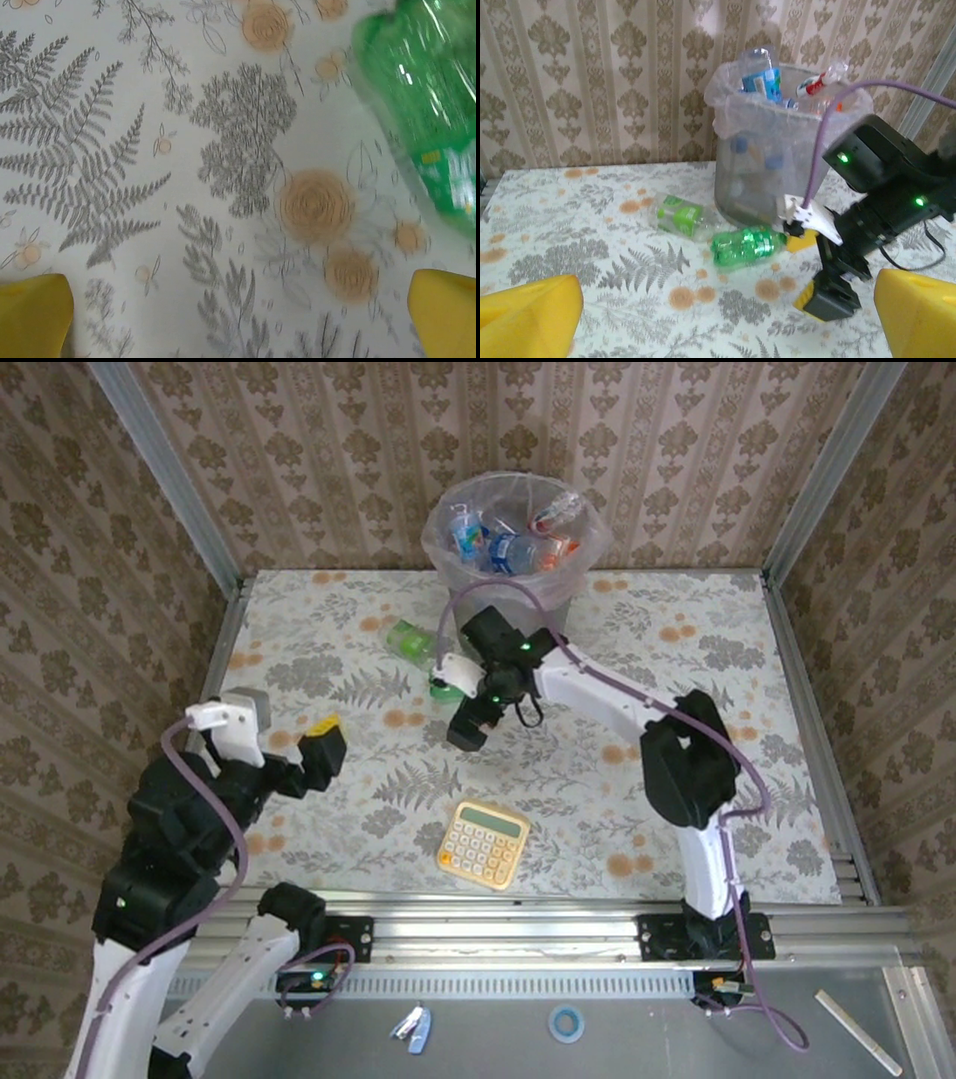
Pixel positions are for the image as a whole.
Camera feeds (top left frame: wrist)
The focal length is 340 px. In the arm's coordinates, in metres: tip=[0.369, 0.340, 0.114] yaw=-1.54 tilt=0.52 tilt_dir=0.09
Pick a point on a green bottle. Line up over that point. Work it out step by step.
Green bottle: pixel (444, 124)
Going straight down, the gripper lands at: (243, 235)
Offset right in the picture ≈ 0.088 m
Offset up in the picture ≈ 0.053 m
Picture right, in the arm's axes = (cos(yaw), sin(yaw)) = (cos(-1.54), sin(-1.54)) = (0.031, -1.000)
Picture up, in the arm's axes = (-sin(yaw), cos(yaw)) = (1.000, 0.031)
Move = offset right · picture right + offset up · picture up = 0.088 · (0.031, -1.000) + 0.053 · (1.000, 0.031) = (0.056, -0.086) m
Target = tip + move = (0.369, 0.340) + (0.056, -0.086) = (0.425, 0.254) m
Distance to move = √(0.056² + (-0.086)²) = 0.103 m
Already lined up (within 0.02 m)? 0.103 ≥ 0.02, so no
